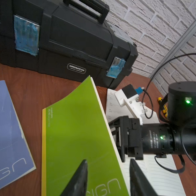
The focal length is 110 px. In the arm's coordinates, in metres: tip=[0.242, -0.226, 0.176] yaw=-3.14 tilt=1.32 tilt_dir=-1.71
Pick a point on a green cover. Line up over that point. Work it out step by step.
Green cover: pixel (76, 126)
Spot straight below the gripper: (64, 195)
Gap right in the picture ≈ -0.021 m (as if seen from straight overhead; perspective puts the point's pixel right of the landing spot)
Gap up in the picture ≈ 0.073 m
Picture right, in the arm's axes = (cos(yaw), sin(yaw)) = (cos(-3.14), sin(-3.14)) = (-1.000, -0.002)
Picture up, in the arm's axes = (-sin(yaw), cos(yaw)) = (0.002, -1.000)
Move = gap right × picture right + gap up × picture up = -0.021 × (-1.000, -0.002) + 0.073 × (0.002, -1.000) = (0.021, -0.073) m
New position = tip + move = (0.242, -0.226) + (0.021, -0.073) = (0.263, -0.299) m
Length of the move = √(0.021² + (-0.073)²) = 0.076 m
Lined up before moving (within 0.02 m)? 0.076 ≥ 0.02, so no
